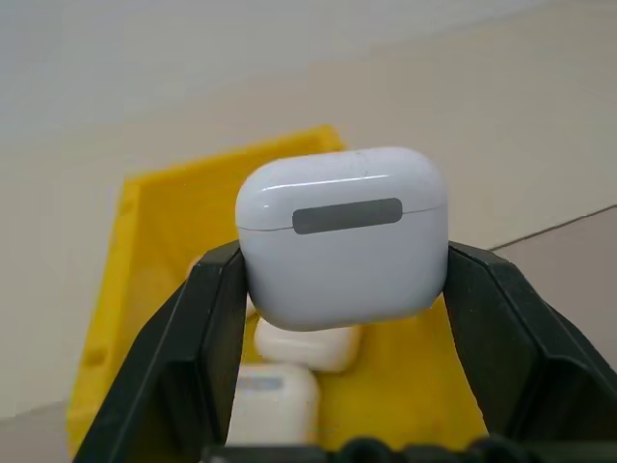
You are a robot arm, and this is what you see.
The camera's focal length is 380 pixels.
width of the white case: 4.9 centimeters
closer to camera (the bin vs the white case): The white case
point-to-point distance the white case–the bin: 13.9 centimeters
